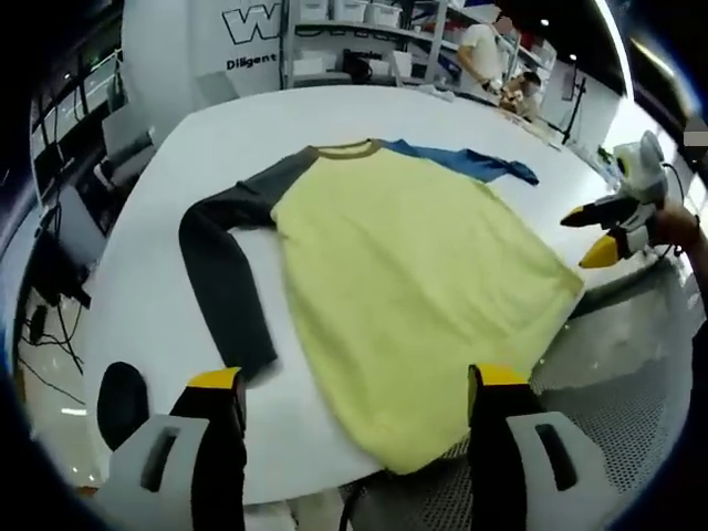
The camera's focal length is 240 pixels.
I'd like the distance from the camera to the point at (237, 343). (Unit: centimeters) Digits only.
16.5

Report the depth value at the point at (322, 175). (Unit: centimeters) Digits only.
32.1

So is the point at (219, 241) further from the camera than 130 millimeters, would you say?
Yes

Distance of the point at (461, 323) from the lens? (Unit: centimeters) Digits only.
19.6

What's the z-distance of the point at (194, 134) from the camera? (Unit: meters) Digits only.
0.469

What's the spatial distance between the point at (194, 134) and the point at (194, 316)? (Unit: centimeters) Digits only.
60.4

